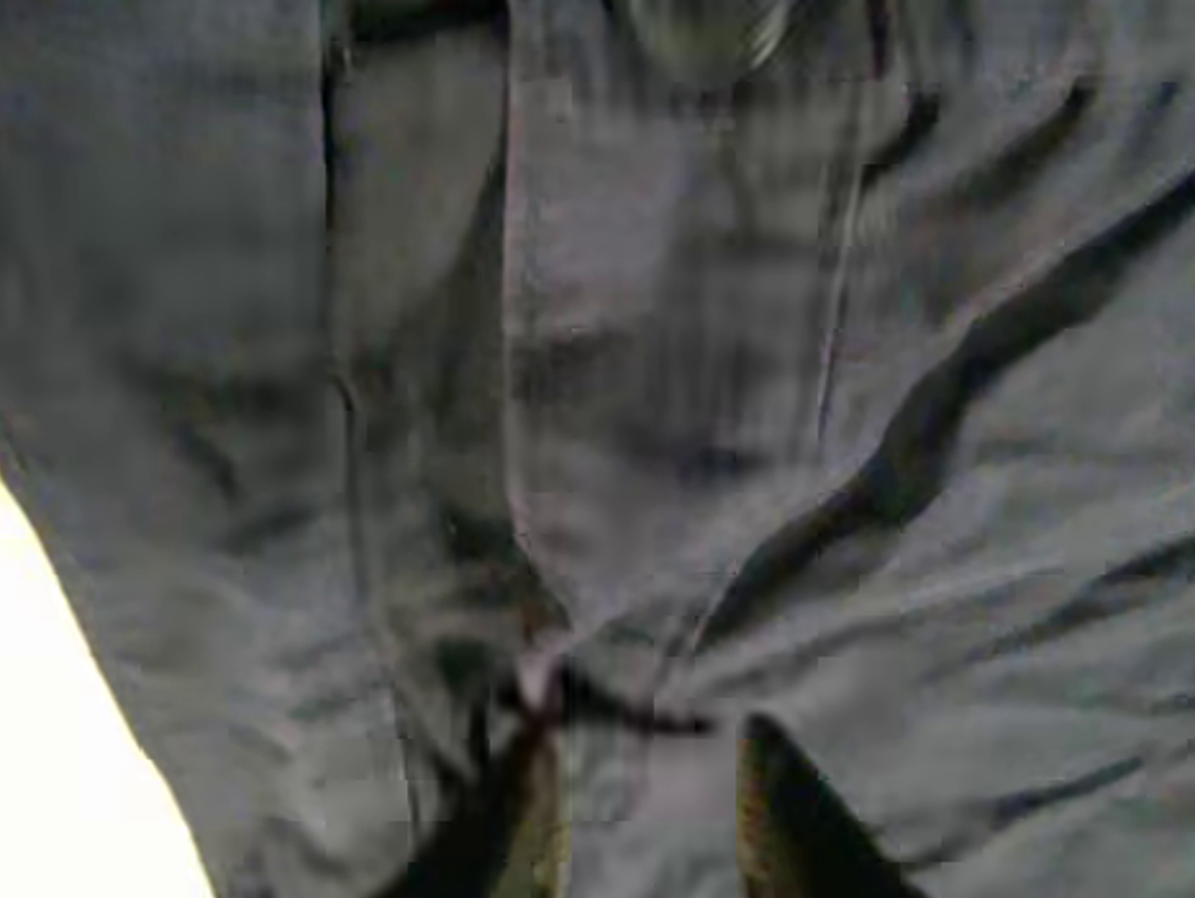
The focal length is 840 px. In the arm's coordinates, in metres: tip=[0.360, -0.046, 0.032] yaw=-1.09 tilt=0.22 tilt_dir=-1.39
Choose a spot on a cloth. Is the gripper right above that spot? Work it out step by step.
Cloth: at (868, 396)
Where the gripper would land: (597, 552)
Error right in the image ≈ 0.042 m
Error up in the image ≈ 0.023 m
Image right, in the arm's axes = (cos(yaw), sin(yaw)) = (cos(-1.09), sin(-1.09)) = (0.462, -0.887)
Image up, in the arm's axes = (-sin(yaw), cos(yaw)) = (0.887, 0.462)
Move = error right * image right + error up * image up = 0.042 * (0.462, -0.887) + 0.023 * (0.887, 0.462) = (0.040, -0.027) m
New position = tip + move = (0.360, -0.046) + (0.040, -0.027) = (0.400, -0.073) m
Distance to move = sqrt(0.040^2 + (-0.027)^2) = 0.048 m
Lined up (within 0.02 m)? 0.048 >= 0.02, so no
